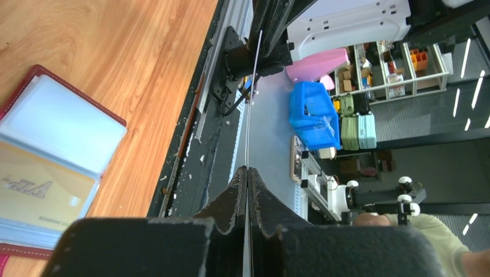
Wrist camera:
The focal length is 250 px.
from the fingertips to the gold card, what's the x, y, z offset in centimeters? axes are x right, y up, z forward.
(-18.1, -2.7, 7.1)
